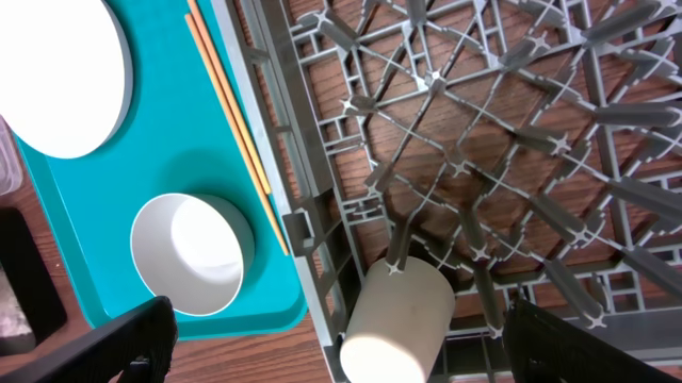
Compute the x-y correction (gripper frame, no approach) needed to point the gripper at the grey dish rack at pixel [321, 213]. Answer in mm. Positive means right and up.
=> -14, -58
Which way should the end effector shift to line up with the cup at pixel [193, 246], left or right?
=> left
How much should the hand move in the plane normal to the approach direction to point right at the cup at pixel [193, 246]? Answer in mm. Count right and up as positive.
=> -152, -132
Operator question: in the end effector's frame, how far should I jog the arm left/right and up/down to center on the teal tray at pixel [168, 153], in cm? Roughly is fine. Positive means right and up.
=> -17, -4
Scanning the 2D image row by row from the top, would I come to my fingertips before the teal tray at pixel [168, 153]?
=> no
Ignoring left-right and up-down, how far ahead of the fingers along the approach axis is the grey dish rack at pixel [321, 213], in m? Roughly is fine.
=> 0.17
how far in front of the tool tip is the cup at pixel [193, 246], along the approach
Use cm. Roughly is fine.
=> 23
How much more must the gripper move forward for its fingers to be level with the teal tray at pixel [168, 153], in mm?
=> 263
